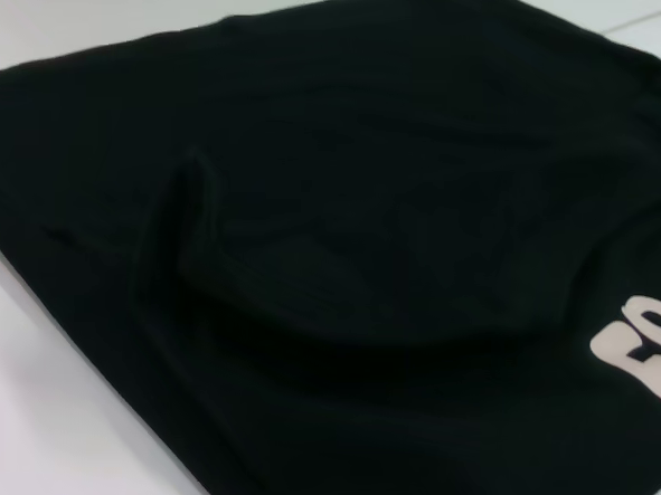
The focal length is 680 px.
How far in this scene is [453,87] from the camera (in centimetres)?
47.3

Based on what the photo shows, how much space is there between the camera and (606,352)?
0.950ft

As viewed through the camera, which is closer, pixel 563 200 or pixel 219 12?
pixel 563 200

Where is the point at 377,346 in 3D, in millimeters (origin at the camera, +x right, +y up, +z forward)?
(19, -40, 276)

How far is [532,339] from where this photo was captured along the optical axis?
0.952 ft

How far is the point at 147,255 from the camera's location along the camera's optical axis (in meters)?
0.304

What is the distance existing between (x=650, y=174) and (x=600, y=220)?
61 millimetres

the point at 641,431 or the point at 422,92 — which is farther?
the point at 422,92

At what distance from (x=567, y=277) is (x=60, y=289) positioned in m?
0.229

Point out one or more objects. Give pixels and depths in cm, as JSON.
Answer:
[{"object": "black shirt", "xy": [352, 229], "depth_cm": 34.3}, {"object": "lettering", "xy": [653, 359], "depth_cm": 28.8}]

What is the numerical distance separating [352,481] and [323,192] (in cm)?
17.5

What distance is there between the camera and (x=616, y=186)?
386 mm

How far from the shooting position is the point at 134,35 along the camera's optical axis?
1.664 ft

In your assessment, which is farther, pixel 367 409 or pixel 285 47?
pixel 285 47

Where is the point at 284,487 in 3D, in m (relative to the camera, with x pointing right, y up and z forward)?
(-0.015, -0.081, 0.230)

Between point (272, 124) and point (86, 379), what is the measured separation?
0.215 metres

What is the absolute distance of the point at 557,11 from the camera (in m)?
0.627

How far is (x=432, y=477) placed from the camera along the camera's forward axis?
23.4cm
